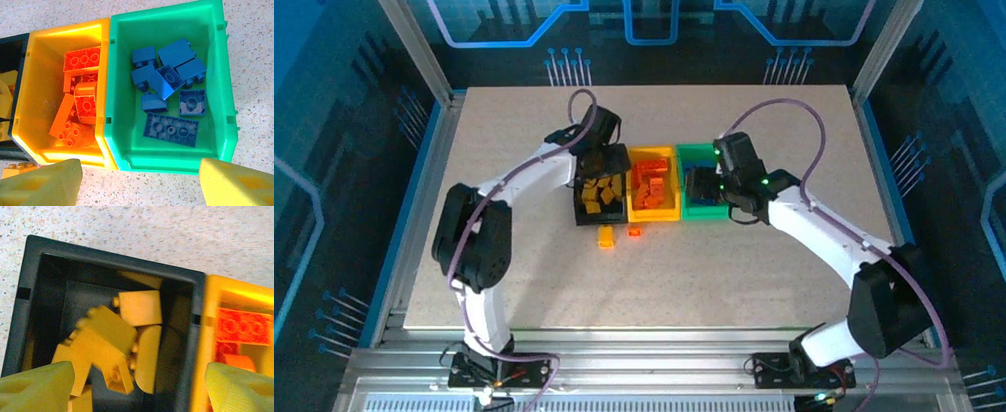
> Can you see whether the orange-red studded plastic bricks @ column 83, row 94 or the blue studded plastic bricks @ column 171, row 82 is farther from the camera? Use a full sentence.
Comparing the blue studded plastic bricks @ column 171, row 82 and the orange-red studded plastic bricks @ column 83, row 94, the more distant object is the orange-red studded plastic bricks.
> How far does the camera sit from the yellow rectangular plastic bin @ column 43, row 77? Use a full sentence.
In this image, the depth of the yellow rectangular plastic bin @ column 43, row 77 is roughly 23.3 cm.
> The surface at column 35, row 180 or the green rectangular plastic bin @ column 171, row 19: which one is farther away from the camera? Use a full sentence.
Of the pair the surface at column 35, row 180 and the green rectangular plastic bin @ column 171, row 19, the one farther out is the green rectangular plastic bin @ column 171, row 19.
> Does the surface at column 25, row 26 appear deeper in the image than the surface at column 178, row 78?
Yes
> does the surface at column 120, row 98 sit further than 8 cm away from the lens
Yes
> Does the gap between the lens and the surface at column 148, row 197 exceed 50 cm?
No
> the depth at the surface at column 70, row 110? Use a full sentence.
In this image, the depth of the surface at column 70, row 110 is roughly 23.6 cm.
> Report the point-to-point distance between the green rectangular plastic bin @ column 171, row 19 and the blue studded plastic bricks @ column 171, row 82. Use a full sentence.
The real-world distance between the green rectangular plastic bin @ column 171, row 19 and the blue studded plastic bricks @ column 171, row 82 is approximately 6.9 cm.
